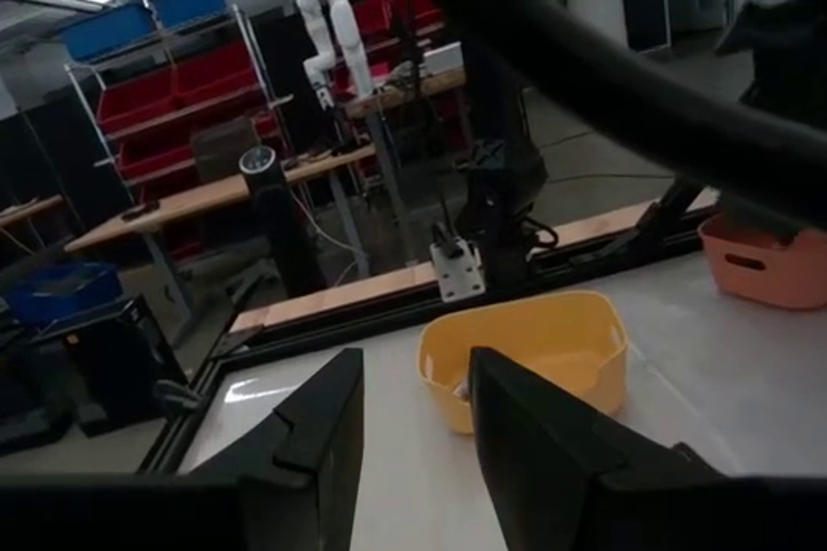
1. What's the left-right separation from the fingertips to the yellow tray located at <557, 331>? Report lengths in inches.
6.0 in right
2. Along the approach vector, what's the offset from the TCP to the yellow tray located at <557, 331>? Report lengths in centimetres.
29.6 cm
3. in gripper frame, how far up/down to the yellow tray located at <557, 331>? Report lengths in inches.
5.1 in down
